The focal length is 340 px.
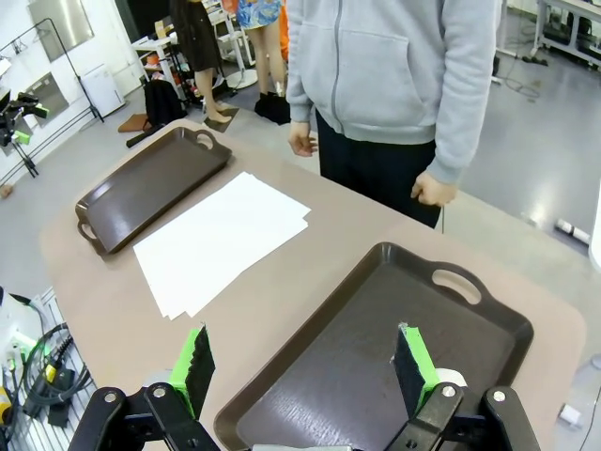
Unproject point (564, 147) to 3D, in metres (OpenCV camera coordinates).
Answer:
(1.989, -0.675, 1.960)

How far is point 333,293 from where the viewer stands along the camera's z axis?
492 mm

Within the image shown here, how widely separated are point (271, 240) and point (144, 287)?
0.265m

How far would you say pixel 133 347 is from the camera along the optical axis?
519mm

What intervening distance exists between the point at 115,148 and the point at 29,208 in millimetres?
1122

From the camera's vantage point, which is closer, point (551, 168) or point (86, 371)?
point (86, 371)

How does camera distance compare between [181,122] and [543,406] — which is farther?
[181,122]

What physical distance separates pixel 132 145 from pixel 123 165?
2.393 m

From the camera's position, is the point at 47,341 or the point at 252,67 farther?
the point at 252,67

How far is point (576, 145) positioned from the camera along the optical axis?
6.432 ft

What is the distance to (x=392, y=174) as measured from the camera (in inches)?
31.03

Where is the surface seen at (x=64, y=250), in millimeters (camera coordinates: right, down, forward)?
(-606, 37, 713)

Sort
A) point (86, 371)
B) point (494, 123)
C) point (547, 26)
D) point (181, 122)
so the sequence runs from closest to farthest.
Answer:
1. point (86, 371)
2. point (181, 122)
3. point (494, 123)
4. point (547, 26)

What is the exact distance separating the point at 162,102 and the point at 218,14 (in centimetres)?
98.7

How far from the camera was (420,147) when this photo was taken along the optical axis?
71.7 centimetres

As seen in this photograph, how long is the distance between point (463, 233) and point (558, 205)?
74.3cm

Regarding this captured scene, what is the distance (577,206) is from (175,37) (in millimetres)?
3465

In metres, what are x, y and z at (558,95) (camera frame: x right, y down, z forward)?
(2.461, -1.354, 2.392)

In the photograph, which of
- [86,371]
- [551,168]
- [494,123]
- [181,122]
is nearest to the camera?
[86,371]

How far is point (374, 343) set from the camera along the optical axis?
45.7cm

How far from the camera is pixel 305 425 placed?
1.308 feet

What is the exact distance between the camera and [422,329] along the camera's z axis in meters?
0.457

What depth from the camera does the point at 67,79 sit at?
3084mm
